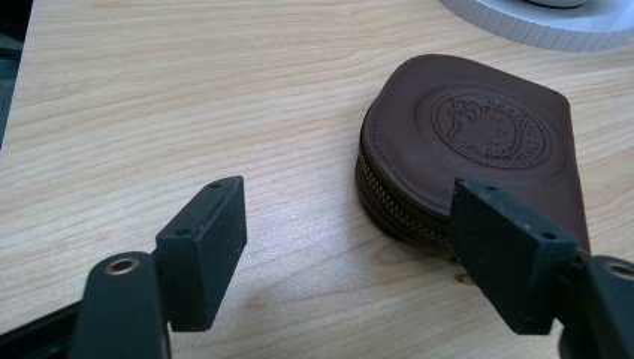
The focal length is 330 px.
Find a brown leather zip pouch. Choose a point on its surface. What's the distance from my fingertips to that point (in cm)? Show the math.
Where the fingertips would meet: at (344, 201), depth ≈ 11.4 cm
Brown leather zip pouch: at (462, 121), depth ≈ 13.7 cm
Ahead = object depth - fingertip depth = 13.7 - 11.4 = 2.3 cm
Right of the fingertips ≈ 5.2 cm
Down from the fingertips ≈ -3.2 cm
Straight-line distance = √(ahead² + right² + down²) = √(2.3² + 5.2² + (-3.2)²) = 6.5 cm
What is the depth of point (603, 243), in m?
0.14
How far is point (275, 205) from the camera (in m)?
0.14
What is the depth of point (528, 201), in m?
0.12
